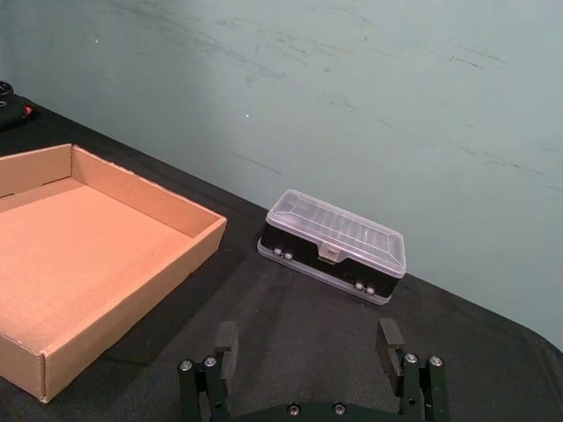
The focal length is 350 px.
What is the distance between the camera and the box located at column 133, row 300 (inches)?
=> 9.2 in
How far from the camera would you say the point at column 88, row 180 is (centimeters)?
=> 38.6 cm
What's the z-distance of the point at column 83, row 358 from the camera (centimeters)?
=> 20.6 cm
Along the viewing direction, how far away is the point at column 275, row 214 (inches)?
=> 14.3 in
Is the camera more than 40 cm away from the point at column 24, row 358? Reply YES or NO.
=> NO
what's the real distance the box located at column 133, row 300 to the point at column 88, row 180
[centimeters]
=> 21.4 cm
